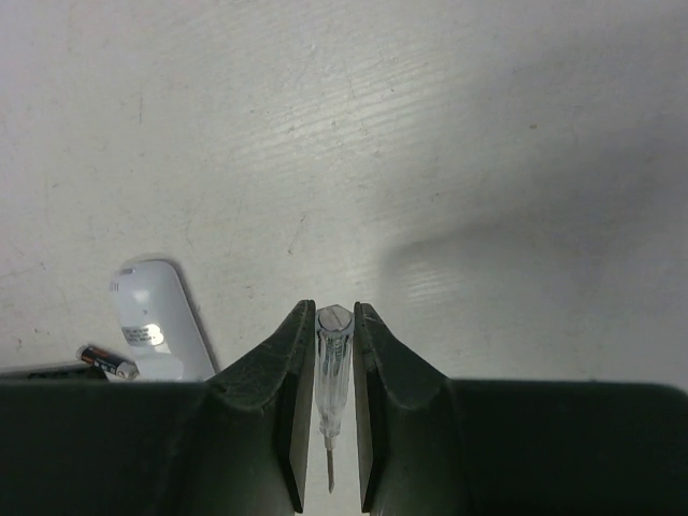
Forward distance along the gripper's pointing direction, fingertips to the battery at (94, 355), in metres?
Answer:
0.045 m
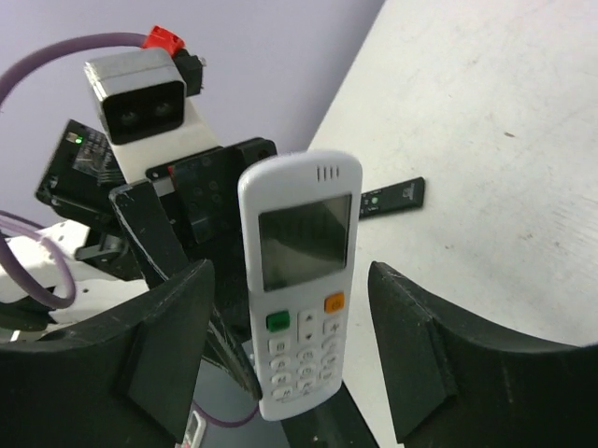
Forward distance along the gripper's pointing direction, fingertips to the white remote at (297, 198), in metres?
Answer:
0.006 m
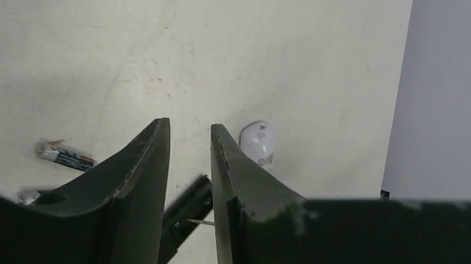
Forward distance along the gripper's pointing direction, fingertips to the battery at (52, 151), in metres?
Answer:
0.034 m
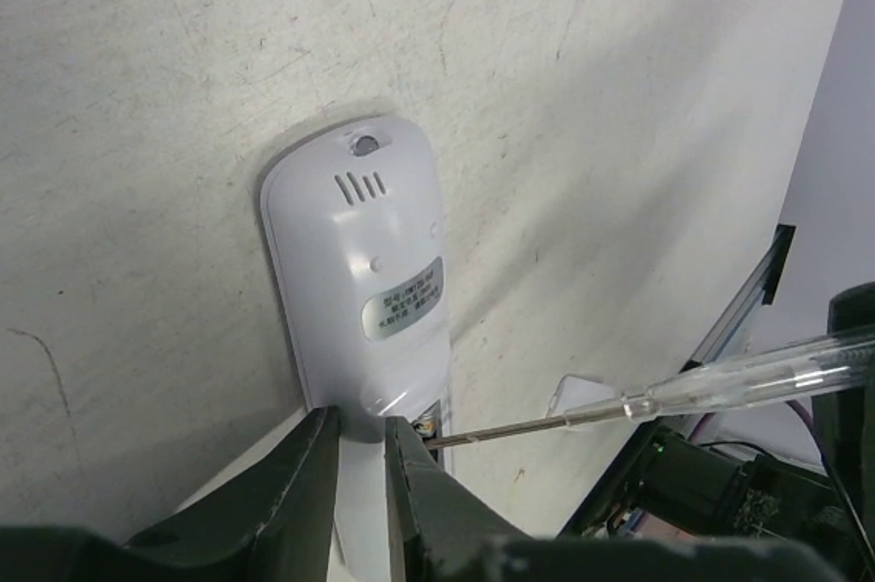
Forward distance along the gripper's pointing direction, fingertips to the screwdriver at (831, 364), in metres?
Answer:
0.009 m
